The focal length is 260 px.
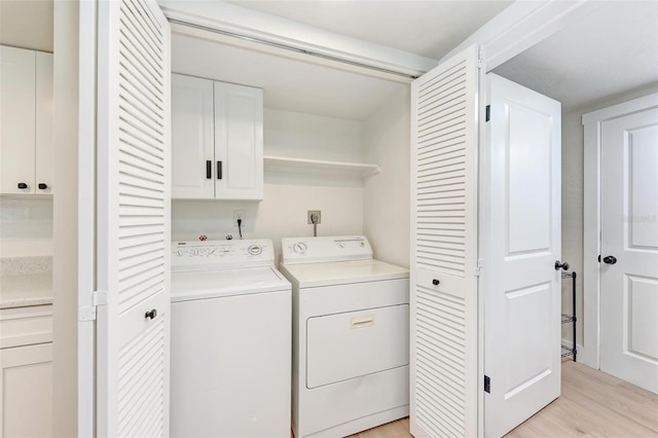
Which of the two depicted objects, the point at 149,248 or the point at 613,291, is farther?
the point at 613,291

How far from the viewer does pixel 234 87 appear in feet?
5.98

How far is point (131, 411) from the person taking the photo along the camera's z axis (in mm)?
889

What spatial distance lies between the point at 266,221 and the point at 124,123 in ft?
4.64

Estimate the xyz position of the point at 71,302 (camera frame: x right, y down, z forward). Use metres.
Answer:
(-0.80, 0.26, 0.81)

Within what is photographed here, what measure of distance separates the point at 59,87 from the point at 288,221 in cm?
163

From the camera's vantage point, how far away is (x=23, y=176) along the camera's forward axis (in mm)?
1371

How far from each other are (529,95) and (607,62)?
1.77ft

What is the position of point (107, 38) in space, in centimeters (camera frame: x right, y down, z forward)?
(-65, -53, 77)

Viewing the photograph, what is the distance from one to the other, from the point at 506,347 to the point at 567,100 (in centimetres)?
207

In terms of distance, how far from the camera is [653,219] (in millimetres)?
1867

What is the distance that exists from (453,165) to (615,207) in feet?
5.80

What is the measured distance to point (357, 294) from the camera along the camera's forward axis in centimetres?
157

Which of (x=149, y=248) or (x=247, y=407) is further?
(x=247, y=407)

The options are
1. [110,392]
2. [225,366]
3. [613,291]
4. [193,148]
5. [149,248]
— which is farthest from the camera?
[613,291]

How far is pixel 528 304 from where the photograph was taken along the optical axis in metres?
1.60

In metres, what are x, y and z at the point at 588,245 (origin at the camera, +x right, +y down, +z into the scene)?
(2.19, 0.22, 2.20)

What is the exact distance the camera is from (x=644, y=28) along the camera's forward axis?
1.33 metres

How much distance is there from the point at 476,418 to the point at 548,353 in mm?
882

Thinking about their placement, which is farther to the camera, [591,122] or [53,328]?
[591,122]

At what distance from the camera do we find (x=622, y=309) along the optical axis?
2014 millimetres

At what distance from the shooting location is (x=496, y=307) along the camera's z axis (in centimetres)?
142

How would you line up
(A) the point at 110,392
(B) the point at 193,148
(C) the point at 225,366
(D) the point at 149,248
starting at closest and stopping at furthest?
(A) the point at 110,392 → (D) the point at 149,248 → (C) the point at 225,366 → (B) the point at 193,148
